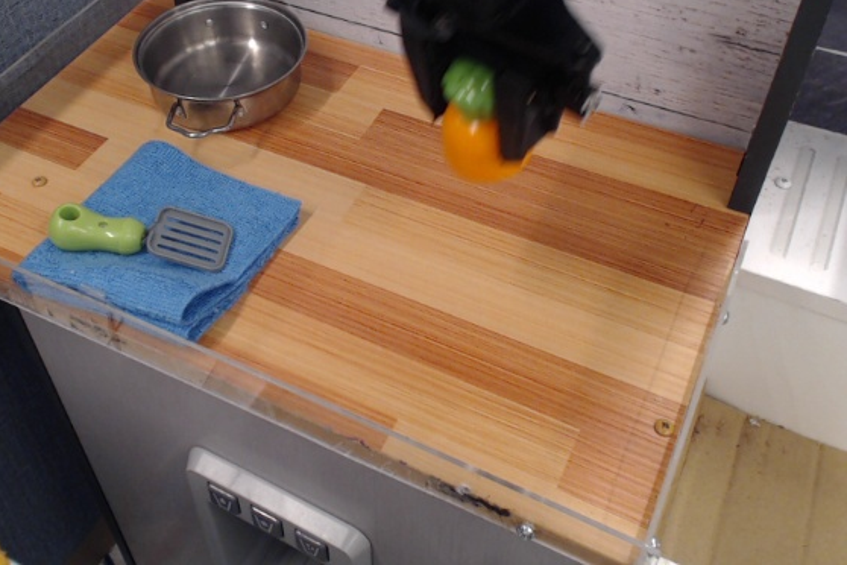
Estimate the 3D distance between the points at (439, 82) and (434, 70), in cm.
0.8
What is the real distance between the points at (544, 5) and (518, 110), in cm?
3.8
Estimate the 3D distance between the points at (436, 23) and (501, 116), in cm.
4.5
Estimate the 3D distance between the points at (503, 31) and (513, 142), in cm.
5.0
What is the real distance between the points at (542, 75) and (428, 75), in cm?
6.0
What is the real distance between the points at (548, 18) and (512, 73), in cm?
2.3
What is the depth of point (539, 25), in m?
0.321
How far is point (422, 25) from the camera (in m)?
0.357
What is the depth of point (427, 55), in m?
0.366
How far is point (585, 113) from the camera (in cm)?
32.8
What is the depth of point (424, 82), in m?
0.379
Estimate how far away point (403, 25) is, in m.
0.361
